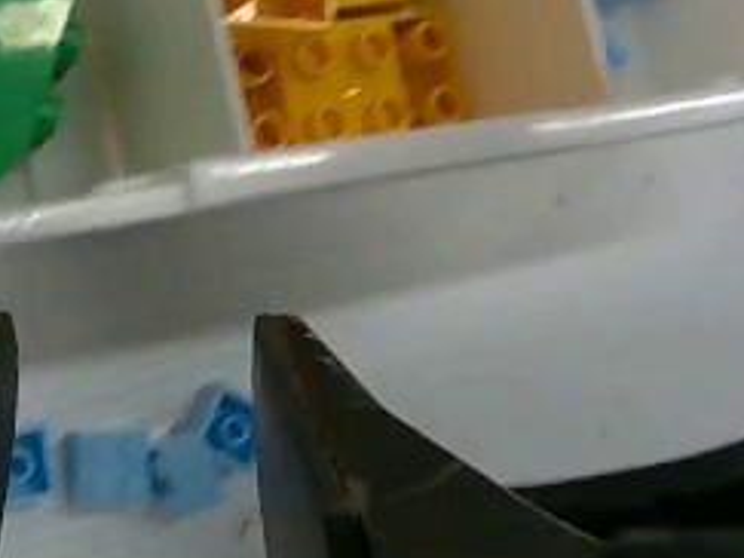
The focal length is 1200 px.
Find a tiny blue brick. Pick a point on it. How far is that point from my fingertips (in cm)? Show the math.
Where the fingertips would meet: pixel (149, 341), depth ~ 14.9 cm
Tiny blue brick: pixel (105, 467), depth ~ 25.8 cm
Forward = object depth - fingertip depth = 25.8 - 14.9 = 10.9 cm
Right of the fingertips ~ -1.4 cm
Down from the fingertips ~ 3.9 cm
Distance = sqrt(forward**2 + right**2 + down**2) = sqrt(10.9**2 + (-1.4)**2 + 3.9**2) = 11.7 cm
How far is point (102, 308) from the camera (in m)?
0.271
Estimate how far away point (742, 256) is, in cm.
34.7
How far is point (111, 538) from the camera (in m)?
0.264
